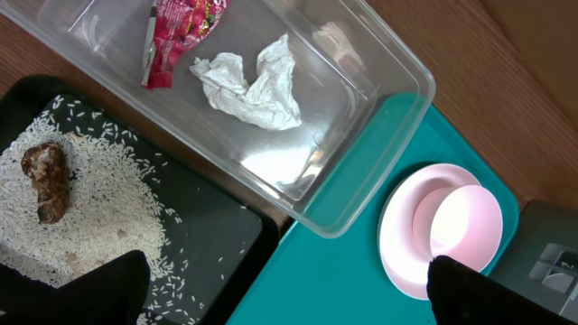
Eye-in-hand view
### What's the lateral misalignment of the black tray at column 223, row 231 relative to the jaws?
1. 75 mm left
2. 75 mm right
1

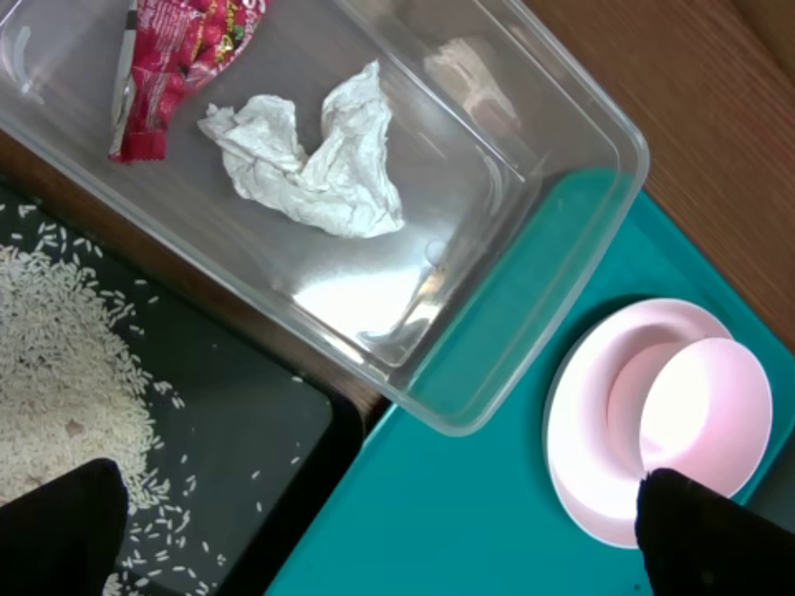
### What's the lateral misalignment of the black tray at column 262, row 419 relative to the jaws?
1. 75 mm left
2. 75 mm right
1

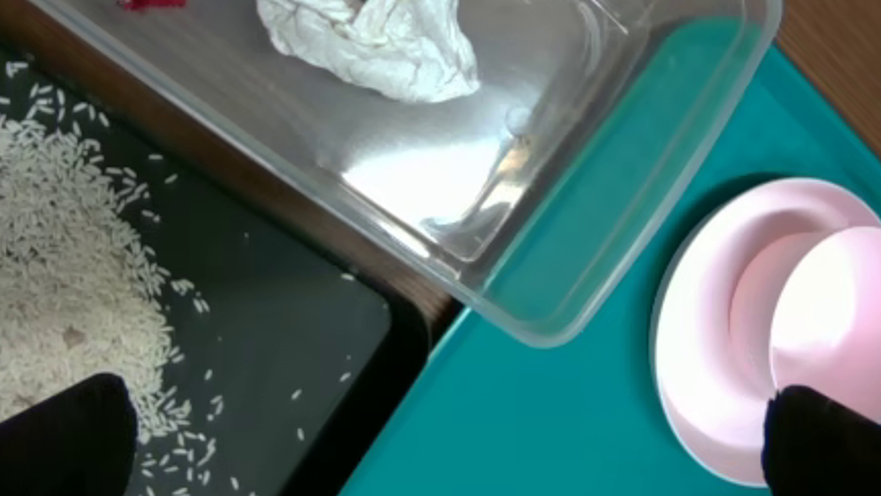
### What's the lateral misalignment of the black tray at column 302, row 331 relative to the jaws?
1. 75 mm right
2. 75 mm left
2

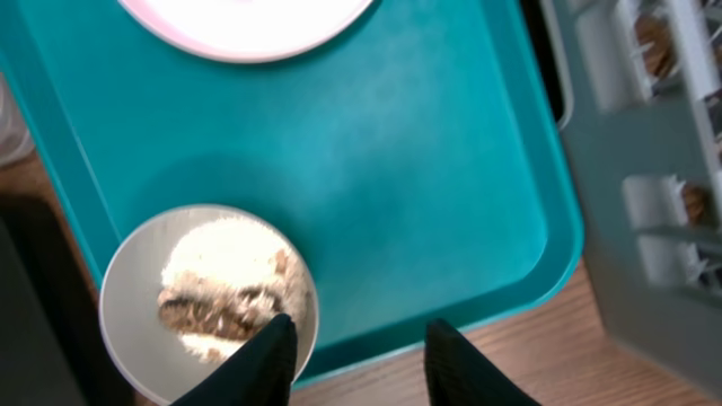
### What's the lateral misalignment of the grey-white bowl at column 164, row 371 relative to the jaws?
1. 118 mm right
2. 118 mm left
2

